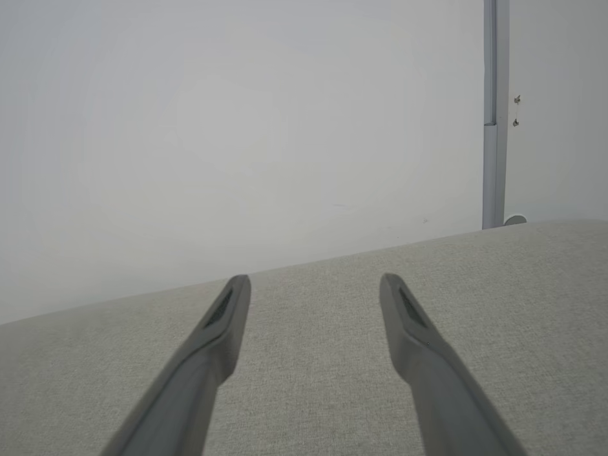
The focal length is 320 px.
distance from camera to the spot at pixel (453, 75)?
I'd estimate 49.6 cm.
distance from camera to the spot at pixel (188, 370)?
I'd estimate 7.3 cm.
distance from camera to the spot at pixel (36, 423)?
I'd estimate 30.0 cm.
distance from camera to the spot at pixel (171, 246)?
I'd estimate 61.2 cm.
